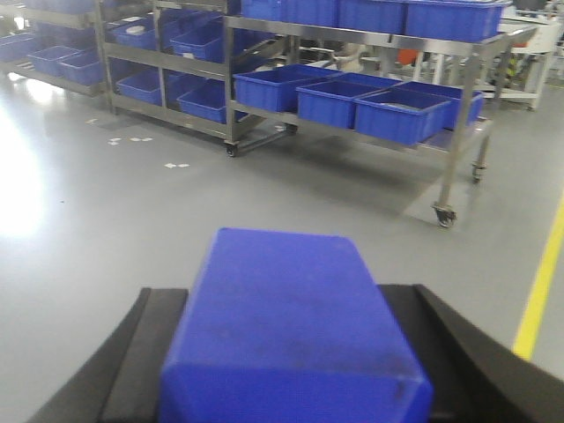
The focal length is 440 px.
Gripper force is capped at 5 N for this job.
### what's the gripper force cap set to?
The gripper force is capped at 5 N.

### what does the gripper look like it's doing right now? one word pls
Holding

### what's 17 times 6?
17 times 6 is 102.

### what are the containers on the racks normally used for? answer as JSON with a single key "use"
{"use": "storing and carrying parts or goods"}

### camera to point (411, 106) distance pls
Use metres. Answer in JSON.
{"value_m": 2.39}

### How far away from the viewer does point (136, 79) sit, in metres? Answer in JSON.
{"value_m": 3.39}

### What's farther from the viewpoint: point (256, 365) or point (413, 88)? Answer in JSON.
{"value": "point (413, 88)"}

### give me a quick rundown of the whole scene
A blurry blue object is up close between dark gripper fingers, over a shiny grey floor. Behind it are metal racks, some on casters, with rows of blue bins on them. A yellow line runs along the floor on the right.

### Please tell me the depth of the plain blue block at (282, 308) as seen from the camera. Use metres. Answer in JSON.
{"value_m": 0.09}

